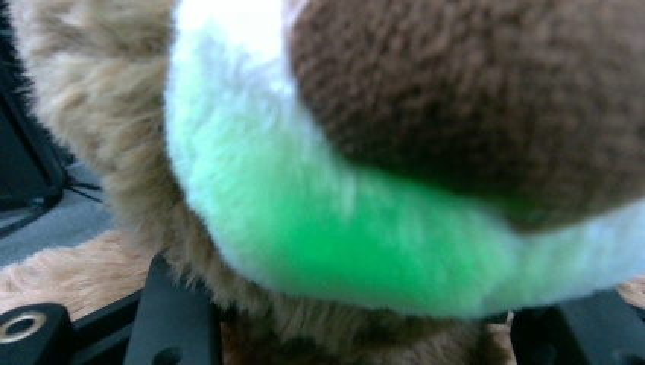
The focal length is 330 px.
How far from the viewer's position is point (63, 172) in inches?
59.27

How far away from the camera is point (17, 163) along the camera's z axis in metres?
1.346

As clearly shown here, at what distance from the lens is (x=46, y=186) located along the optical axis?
4.757ft

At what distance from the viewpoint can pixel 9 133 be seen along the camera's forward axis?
50.54 inches

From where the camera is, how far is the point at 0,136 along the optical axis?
50.10 inches

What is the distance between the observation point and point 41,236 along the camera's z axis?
4.503 feet

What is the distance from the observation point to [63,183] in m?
1.522

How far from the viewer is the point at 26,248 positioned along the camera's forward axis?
132.1 cm

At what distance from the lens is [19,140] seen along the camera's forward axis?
1.314 m
